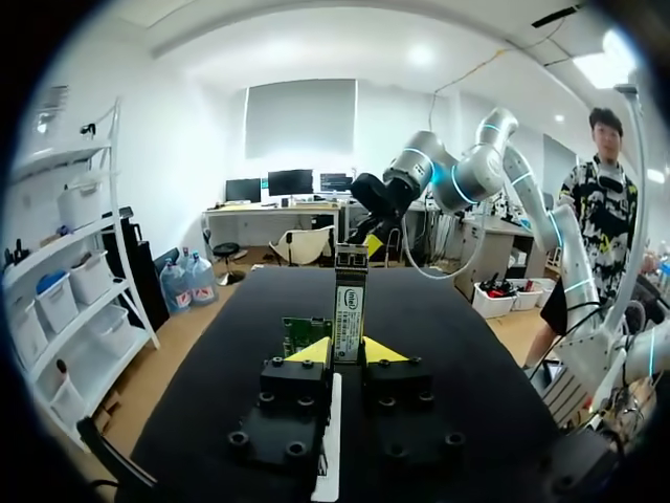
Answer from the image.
estimated 3D distance, the module at <350, 311> to the green board at <305, 334> = 16.5cm
the white stand at <332, 434> depth estimate = 23.1cm
Euclidean distance the white stand at <332, 434> to point <272, 277> = 55.2cm
est. distance point <168, 170> to point <355, 298> = 259.4cm
the module at <350, 311> depth from viewpoint = 12.3cm
farther one between point <484, 253> and the green board at <305, 334> = Point <484, 253>
depth of point <355, 298> = 12.3cm
distance point <252, 106> to point <199, 351> = 349.0cm
